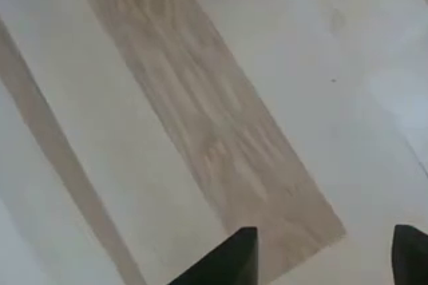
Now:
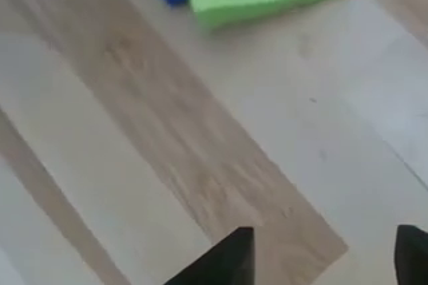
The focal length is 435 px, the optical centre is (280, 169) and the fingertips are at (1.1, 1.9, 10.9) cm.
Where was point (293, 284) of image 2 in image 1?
[286, 261]
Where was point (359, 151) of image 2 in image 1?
[372, 140]
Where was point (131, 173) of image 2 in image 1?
[138, 124]
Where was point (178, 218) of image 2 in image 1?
[180, 178]
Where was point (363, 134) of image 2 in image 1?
[379, 123]
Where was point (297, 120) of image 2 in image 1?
[314, 97]
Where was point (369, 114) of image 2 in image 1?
[388, 103]
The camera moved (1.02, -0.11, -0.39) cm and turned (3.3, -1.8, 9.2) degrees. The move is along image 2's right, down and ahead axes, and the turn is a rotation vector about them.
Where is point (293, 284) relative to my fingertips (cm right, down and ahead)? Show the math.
In image 1: (286, 261)
Lens distortion: small
Without the rotation = (286, 261) rotated by (-3.3, 1.8, -9.2) degrees = (317, 284)
Disparity in x = 317 − 293 = 24 px
Pixels from centre = 317 − 280 = 37 px
Depth = (focal length × move right − pixels from centre × move ahead) ÷ disparity = (435 × 1.02 − 37 × (-0.39)) ÷ 24 = (443.7 − (-14.43)) ÷ 24 = 458.13 ÷ 24 = 19.1 cm
Right of the camera = (x − centre x) × depth ÷ focal length = (293 − 280) × 19.1 ÷ 435 = 0.6 cm
Down from the camera = (y − centre y) × depth ÷ focal length = (284 − 169) × 19.1 ÷ 435 = 5.0 cm
From the fingertips = (right, down, depth) − fingertips = (0.6, 5.0, 19.1) − (1.1, 1.9, 10.9) = (-0.5, 3.1, 8.2) cm
Between the fingers? no
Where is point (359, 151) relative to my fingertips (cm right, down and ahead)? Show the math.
In image 1: (372, 140)
Lens distortion: small
Without the rotation = (372, 140) rotated by (-3.3, 1.8, -9.2) degrees = (382, 149)
Disparity in x = 382 − 359 = 23 px
Pixels from centre = 382 − 280 = 102 px
Depth = (focal length × move right − pixels from centre × move ahead) ÷ disparity = (435 × 1.02 − 102 × (-0.39)) ÷ 23 = (443.7 − (-39.78)) ÷ 23 = 483.48 ÷ 23 = 21.0 cm
Right of the camera = (x − centre x) × depth ÷ focal length = (359 − 280) × 21.0 ÷ 435 = 3.8 cm
Down from the camera = (y − centre y) × depth ÷ focal length = (151 − 169) × 21.0 ÷ 435 = -0.9 cm
From the fingertips = (right, down, depth) − fingertips = (3.8, -0.9, 21.0) − (1.1, 1.9, 10.9) = (2.7, -2.8, 10.1) cm
Between the fingers? no
